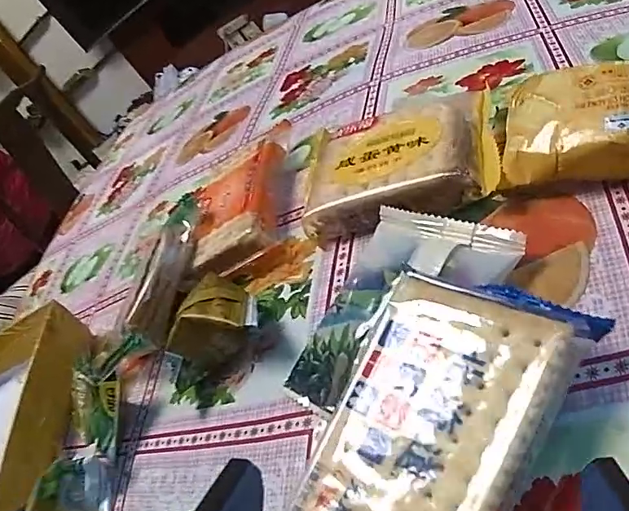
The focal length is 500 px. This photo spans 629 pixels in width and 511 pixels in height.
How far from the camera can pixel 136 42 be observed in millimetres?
2371

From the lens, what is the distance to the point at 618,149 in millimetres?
150

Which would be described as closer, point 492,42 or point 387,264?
point 387,264

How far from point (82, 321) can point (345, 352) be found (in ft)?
0.893

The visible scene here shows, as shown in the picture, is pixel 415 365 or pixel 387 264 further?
pixel 387 264

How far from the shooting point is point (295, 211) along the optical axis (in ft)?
0.878

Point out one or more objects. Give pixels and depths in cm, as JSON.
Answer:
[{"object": "gold foil pack", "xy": [587, 134], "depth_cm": 15.7}, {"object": "white tea-print sachet", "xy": [415, 281], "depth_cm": 14.4}, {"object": "yellow-labelled biscuit pack", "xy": [398, 168], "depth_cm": 20.8}, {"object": "blue-edged cracker pack", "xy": [432, 474], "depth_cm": 11.1}]

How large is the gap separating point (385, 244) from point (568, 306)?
0.234 ft

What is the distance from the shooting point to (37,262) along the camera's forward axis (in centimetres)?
129.7

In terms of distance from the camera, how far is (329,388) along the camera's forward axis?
16.9cm

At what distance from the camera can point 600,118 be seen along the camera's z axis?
6.08 inches

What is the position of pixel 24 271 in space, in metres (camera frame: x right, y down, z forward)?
(-0.867, 0.011, 1.310)

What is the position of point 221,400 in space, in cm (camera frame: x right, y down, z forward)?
(-4.2, 6.1, 20.9)

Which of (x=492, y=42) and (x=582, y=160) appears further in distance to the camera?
(x=492, y=42)

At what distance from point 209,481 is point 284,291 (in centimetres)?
9.0

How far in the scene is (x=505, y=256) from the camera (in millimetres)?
155

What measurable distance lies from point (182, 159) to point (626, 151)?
15.10 inches

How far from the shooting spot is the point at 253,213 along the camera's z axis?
25.1 cm
